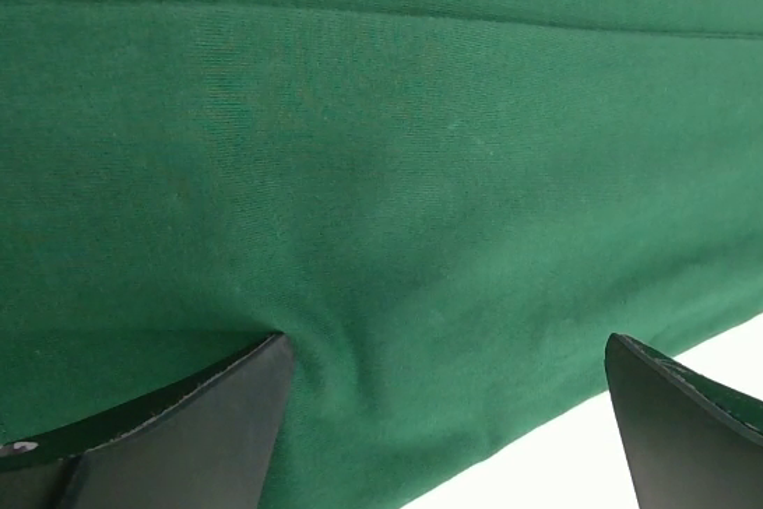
How much distance separates the camera from the green cloth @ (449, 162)? Use millimetres. Format: JSON -> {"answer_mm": 160}
Which side of the fingers is the green cloth on, and how far over? Use millimetres. Format: JSON Use signs: + is left. -> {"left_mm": -2}
